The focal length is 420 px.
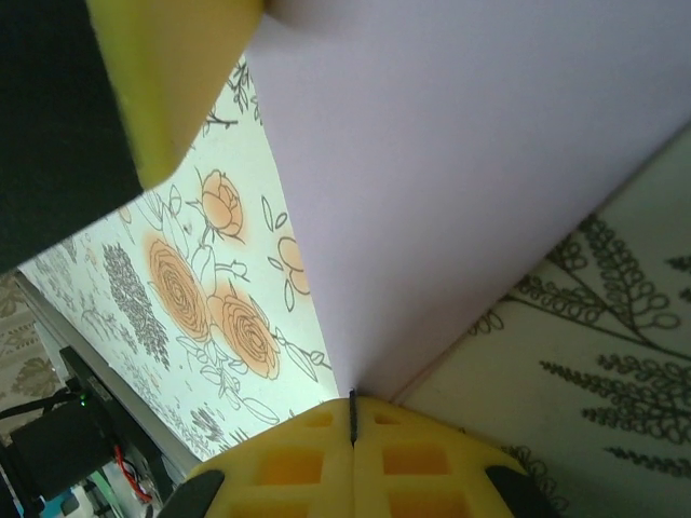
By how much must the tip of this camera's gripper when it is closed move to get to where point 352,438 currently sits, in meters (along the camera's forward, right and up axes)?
(-0.022, -0.001, 0.005)

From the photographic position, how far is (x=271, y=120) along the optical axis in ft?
0.258

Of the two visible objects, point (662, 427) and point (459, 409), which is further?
point (459, 409)

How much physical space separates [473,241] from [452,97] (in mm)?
19

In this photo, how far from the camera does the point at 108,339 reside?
266mm

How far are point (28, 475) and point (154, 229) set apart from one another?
29.4 centimetres

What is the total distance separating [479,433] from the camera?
72 mm

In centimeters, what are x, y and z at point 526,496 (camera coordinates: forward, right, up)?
(5.5, 2.4, -3.2)

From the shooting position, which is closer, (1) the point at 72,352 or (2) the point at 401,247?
(2) the point at 401,247

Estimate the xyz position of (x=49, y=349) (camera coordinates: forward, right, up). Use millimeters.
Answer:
(538, -387, -117)

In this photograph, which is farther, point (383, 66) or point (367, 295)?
point (367, 295)

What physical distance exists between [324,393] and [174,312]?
82 millimetres

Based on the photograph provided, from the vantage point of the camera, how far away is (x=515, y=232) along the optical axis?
0.054m

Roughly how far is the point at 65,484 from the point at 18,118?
1.272 feet

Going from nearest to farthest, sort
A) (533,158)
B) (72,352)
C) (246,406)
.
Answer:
(533,158)
(246,406)
(72,352)

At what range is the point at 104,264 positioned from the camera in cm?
20.3

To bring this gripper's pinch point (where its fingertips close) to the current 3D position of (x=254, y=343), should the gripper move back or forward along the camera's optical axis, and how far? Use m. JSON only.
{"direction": "forward", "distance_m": 0.027}

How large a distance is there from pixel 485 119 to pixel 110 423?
38.0 cm

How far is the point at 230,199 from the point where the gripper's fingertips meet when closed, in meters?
0.058

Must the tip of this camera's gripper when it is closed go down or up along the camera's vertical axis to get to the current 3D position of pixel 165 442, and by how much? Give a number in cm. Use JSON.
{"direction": "down", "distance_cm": 7.7}

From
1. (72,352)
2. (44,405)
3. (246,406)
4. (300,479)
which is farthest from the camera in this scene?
(72,352)

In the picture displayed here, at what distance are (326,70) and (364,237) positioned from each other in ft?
0.090

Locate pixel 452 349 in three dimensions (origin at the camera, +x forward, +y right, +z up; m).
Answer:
(0.069, 0.017, -0.015)

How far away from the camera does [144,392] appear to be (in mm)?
252

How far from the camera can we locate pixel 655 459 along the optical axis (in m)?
0.053

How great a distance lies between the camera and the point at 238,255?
10.7 centimetres

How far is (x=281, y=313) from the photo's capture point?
0.338 feet
